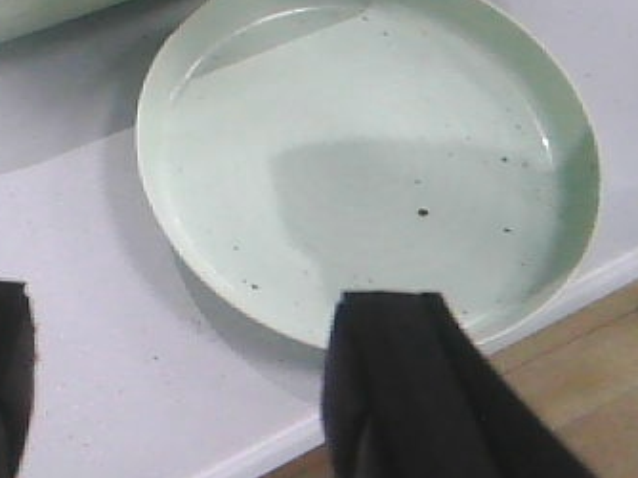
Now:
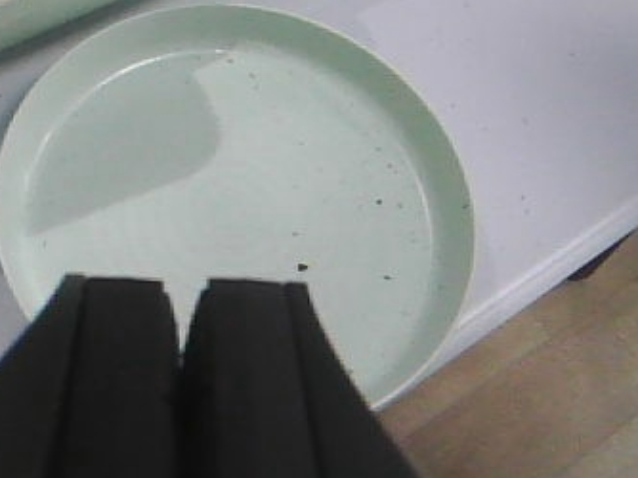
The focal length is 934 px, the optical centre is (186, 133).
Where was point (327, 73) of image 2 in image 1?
[461, 35]
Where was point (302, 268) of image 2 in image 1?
[423, 213]
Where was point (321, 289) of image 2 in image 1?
[441, 235]
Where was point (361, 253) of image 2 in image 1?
[483, 205]
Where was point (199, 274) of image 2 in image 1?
[323, 210]
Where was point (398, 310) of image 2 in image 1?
[516, 261]
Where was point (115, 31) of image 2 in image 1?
out of view
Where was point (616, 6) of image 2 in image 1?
out of view
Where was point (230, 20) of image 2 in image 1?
out of view
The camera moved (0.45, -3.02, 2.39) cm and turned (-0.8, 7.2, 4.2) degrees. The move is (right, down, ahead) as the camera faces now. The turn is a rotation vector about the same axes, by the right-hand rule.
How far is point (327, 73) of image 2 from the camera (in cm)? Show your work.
In image 1: (461, 35)
Lens distortion: small
With the camera's turn undone = (461, 35) rotated by (0.8, -7.2, -4.2) degrees = (330, 10)
Parallax in y = 10 - 73 = -63 px
Pixels from centre = 10 - 133 = -123 px
Depth = (focal length × move down - pixels from centre × move ahead) / parallax = (934 × (-3.02) - (-123) × 2.39) / (-63) = (-2820.68 - (-293.97)) / (-63) = -2526.71 / (-63) = 40.1 cm
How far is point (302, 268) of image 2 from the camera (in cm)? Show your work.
In image 1: (423, 213)
Lens distortion: small
With the camera's turn undone = (423, 213) rotated by (0.8, -7.2, -4.2) degrees = (306, 185)
Parallax in y = 185 - 268 = -83 px
Pixels from centre = 185 - 133 = 52 px
Depth = (focal length × move down - pixels from centre × move ahead) / parallax = (934 × (-3.02) - 52 × 2.39) / (-83) = (-2820.68 - 124.28) / (-83) = -2944.96 / (-83) = 35.5 cm
